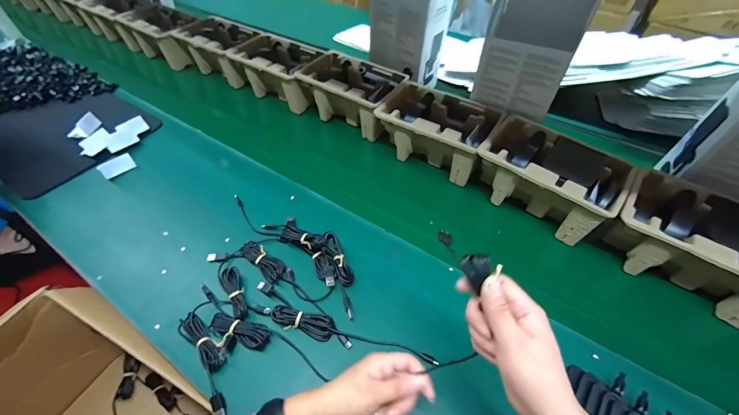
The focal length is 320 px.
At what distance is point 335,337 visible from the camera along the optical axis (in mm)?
454

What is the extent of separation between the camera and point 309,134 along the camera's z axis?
866mm

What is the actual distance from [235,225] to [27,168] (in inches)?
27.97

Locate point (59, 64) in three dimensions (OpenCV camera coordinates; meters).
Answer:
(-0.899, -0.415, 0.923)

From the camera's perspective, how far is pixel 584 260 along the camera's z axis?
55.6 centimetres

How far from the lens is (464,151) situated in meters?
0.567

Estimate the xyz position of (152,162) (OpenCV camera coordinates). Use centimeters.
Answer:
(-47.4, -9.8, 69.4)

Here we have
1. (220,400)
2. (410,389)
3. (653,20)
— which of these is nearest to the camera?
(410,389)

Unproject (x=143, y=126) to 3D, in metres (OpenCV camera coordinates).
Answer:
(-0.517, -0.184, 0.727)

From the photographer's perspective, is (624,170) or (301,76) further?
(301,76)

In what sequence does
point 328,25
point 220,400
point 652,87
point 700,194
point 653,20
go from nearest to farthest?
point 220,400
point 700,194
point 652,87
point 653,20
point 328,25

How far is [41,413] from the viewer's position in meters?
0.591

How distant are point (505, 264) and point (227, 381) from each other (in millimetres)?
524

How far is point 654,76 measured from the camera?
653mm

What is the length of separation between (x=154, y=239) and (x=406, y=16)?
673 millimetres

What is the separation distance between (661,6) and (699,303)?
1.554 metres

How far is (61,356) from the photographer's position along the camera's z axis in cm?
58.9

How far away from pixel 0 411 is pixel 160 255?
1.257ft

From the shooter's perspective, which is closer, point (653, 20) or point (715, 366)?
point (715, 366)

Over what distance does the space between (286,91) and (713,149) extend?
803mm

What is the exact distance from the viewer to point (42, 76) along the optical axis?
0.847 metres

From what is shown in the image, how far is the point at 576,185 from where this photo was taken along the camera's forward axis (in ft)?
1.636

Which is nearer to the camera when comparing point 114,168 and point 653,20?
point 114,168
